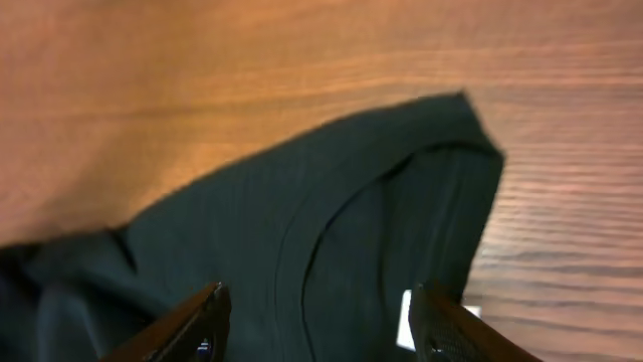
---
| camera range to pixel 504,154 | 18.0 cm. |
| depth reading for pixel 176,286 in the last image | 19.9 cm. |
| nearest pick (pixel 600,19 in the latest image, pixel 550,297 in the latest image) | Pixel 550,297 in the latest image. |
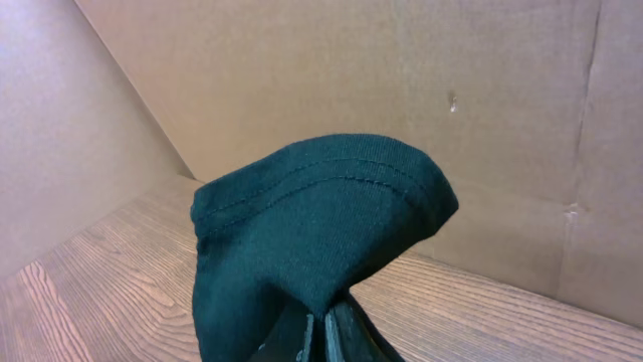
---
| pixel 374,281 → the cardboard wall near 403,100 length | 25.2 cm. |
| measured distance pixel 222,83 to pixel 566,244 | 49.1 cm. |
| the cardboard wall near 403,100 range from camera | 33.6 cm. |
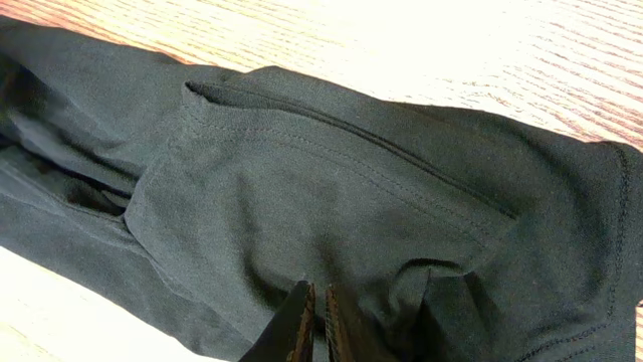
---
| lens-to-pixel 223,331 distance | 19.2 cm. |
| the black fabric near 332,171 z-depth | 16.5 cm. |
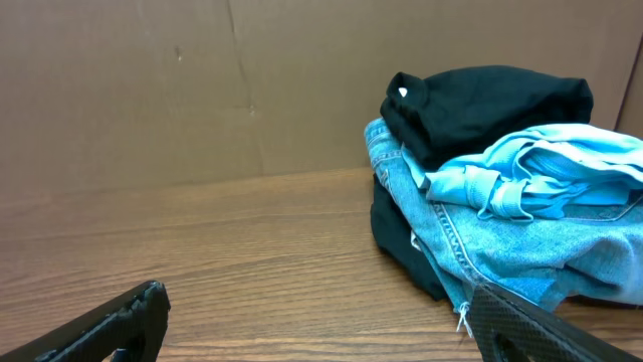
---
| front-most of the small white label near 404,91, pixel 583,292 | Pixel 583,292. |
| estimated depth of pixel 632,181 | 26.7 cm. |
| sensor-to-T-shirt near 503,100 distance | 34.6 cm. |
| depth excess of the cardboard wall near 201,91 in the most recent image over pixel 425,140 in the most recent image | 20.0 cm. |
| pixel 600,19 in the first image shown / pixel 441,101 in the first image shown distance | 9.9 cm. |
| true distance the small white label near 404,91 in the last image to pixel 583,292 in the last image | 29.9 cm. |
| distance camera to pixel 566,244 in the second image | 31.8 cm. |
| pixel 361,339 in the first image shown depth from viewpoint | 16.6 cm. |
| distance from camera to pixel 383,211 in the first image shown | 17.7 cm. |
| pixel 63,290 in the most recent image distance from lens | 39.3 cm. |
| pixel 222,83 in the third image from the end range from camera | 51.4 cm. |
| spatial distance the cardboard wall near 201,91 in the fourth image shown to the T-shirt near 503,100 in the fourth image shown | 46.2 cm. |
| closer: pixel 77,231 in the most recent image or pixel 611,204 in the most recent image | Pixel 611,204 in the most recent image. |
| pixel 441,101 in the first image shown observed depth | 19.8 cm. |
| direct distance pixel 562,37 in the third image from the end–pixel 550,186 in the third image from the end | 13.2 cm. |
